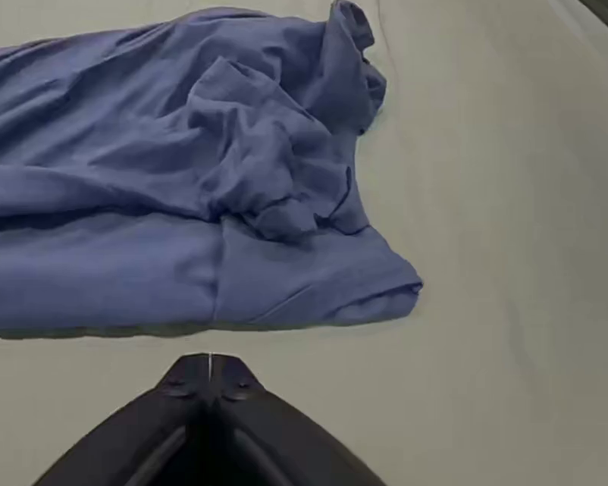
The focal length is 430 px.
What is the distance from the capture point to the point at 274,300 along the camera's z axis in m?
0.222

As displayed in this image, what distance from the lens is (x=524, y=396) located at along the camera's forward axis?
21.2 cm

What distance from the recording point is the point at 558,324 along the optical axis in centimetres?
23.7

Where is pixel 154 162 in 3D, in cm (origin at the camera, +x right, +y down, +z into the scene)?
(-9.2, -4.9, 25.2)

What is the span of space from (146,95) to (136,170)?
3.07 inches

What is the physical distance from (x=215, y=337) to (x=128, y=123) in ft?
0.559

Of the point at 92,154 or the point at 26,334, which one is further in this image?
the point at 92,154

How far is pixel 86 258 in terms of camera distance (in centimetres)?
22.2

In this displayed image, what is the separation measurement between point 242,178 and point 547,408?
216 mm

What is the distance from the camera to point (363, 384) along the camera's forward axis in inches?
8.30

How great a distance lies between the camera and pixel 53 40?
1.026ft

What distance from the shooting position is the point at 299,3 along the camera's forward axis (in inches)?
16.28

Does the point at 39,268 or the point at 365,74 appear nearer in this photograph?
the point at 39,268

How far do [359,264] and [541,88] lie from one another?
0.286m

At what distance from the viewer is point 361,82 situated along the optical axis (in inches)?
11.80

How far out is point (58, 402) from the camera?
18.4 cm

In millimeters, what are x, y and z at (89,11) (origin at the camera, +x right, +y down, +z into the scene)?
(-230, -256, 388)

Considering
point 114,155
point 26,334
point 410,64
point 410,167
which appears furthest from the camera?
point 410,64

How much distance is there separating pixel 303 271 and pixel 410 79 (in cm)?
21.5

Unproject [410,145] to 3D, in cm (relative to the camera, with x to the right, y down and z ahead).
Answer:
(7.9, -6.8, 30.6)

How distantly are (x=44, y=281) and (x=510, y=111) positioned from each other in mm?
375

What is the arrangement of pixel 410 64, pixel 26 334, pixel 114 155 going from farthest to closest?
pixel 410 64
pixel 114 155
pixel 26 334

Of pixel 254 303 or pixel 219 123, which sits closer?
pixel 254 303
